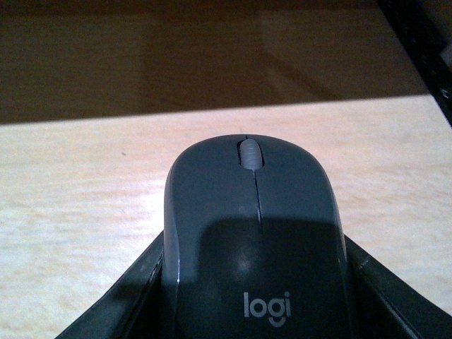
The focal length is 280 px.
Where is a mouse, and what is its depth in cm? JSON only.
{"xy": [255, 268], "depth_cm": 7.1}
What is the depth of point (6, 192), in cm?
12.7
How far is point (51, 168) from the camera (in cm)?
13.4
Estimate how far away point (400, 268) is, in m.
0.115
